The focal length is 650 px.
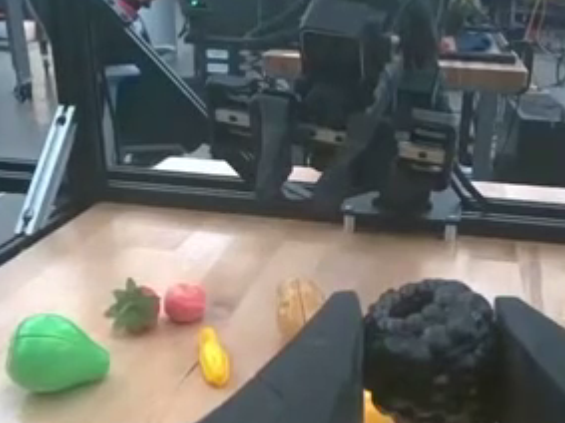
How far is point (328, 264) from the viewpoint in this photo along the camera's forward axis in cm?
61.9

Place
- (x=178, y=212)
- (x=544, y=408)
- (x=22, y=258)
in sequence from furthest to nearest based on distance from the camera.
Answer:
(x=178, y=212) → (x=22, y=258) → (x=544, y=408)

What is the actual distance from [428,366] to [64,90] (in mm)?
708

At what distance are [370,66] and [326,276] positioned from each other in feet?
0.711

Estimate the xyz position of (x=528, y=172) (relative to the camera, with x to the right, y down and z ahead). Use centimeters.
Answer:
(95.6, -15.3, 243.6)

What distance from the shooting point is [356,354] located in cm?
8.4

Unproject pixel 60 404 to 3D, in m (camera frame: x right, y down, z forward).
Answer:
(-0.140, 0.123, 0.428)

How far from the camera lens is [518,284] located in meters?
0.570

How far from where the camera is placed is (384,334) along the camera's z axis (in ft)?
0.314

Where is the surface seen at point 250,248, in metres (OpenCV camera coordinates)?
(-0.030, 0.037, 0.658)

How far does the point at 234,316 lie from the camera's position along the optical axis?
528 millimetres

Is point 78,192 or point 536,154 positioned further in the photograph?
point 536,154

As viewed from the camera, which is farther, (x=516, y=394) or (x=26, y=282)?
(x=26, y=282)

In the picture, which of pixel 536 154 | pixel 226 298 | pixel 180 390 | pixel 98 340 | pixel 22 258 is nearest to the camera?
pixel 180 390

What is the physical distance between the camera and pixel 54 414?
1.368 feet

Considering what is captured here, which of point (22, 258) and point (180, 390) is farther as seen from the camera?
point (22, 258)

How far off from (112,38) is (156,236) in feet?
0.707

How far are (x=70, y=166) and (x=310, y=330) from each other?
2.334 ft

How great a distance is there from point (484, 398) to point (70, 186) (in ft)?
2.365

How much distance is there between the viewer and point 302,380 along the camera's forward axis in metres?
0.073

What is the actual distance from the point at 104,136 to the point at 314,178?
240 mm

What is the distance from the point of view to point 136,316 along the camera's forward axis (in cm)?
49.9

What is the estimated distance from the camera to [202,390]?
0.436m
